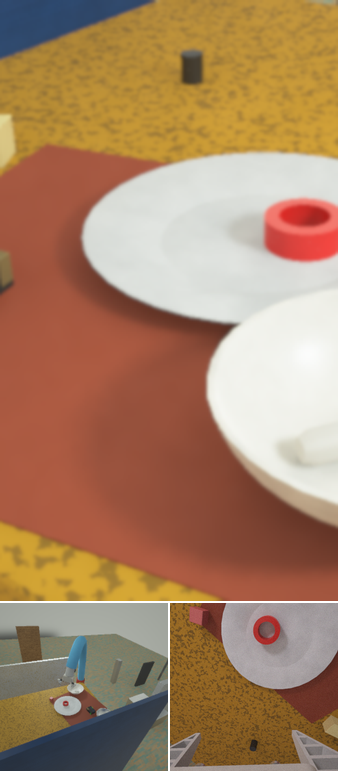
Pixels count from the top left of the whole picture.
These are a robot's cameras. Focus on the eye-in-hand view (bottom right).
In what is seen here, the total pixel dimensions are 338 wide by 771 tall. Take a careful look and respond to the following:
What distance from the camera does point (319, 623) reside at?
0.263 meters

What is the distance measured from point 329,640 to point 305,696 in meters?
0.136

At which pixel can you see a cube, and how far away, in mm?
[198, 615], 278 mm

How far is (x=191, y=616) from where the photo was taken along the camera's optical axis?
281 mm

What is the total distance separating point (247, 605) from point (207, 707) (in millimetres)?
287

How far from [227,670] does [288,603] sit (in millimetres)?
188

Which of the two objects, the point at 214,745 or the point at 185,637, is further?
the point at 214,745

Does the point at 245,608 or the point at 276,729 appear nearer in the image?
the point at 245,608

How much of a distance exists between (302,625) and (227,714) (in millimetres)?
297

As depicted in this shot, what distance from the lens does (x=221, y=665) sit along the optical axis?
13.87 inches

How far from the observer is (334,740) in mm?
400

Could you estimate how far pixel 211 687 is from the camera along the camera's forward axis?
389mm

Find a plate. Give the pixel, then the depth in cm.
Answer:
[293, 646], 29.5 cm

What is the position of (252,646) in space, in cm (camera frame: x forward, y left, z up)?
(31.1, 0.3, 8.4)

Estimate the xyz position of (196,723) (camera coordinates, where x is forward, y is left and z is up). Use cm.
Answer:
(46.9, 18.3, -11.5)

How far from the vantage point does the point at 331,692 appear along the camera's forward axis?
0.332 meters

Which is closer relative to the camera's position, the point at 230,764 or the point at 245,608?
the point at 245,608

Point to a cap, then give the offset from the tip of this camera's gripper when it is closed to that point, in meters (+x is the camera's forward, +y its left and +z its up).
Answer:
(253, 745), offset (0.314, -0.005, -0.134)

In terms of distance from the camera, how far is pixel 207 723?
1.508 feet

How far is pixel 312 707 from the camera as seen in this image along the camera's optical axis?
36.0cm
